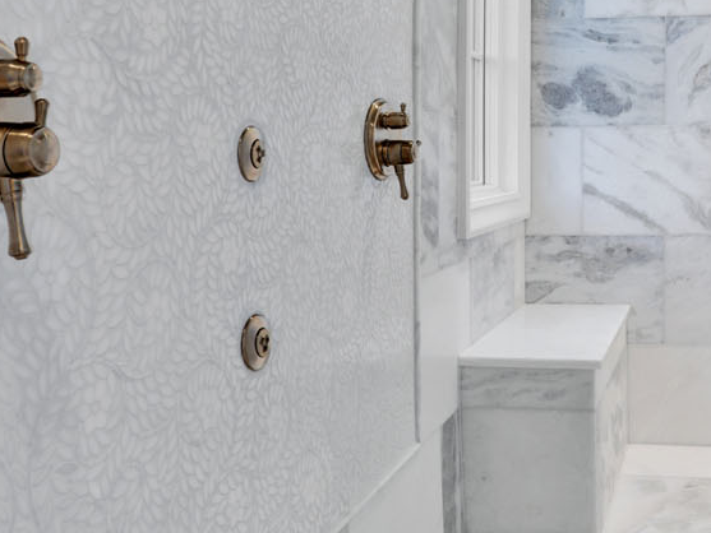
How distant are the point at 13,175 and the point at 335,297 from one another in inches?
31.3

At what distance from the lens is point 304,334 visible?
1414mm

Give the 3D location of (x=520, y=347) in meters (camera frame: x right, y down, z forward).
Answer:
(0.42, 0.21, 2.48)

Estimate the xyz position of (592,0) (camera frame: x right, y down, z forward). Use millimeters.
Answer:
(764, -863, 3020)

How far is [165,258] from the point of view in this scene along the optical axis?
1.07 metres

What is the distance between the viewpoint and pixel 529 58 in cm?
309

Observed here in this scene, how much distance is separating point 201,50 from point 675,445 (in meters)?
2.45

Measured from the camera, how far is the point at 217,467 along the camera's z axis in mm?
1196

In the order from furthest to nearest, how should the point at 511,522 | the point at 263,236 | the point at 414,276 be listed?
the point at 511,522 > the point at 414,276 > the point at 263,236

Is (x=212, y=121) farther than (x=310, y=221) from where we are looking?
No

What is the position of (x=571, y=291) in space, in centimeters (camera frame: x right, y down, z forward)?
(71, 9, 316)

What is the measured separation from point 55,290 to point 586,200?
242 cm

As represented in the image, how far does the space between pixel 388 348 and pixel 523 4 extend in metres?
1.66

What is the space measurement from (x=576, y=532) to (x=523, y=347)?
1.49 feet

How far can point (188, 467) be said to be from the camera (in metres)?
1.14

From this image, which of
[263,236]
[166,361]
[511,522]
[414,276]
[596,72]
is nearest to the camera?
[166,361]

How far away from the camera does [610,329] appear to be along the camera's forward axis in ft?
8.83

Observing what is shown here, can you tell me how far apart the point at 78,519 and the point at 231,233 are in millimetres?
368

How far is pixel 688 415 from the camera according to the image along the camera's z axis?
3.07 meters

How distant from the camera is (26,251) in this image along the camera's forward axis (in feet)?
2.58

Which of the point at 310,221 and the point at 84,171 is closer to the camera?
the point at 84,171

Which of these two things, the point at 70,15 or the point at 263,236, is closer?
the point at 70,15

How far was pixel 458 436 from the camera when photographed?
236cm
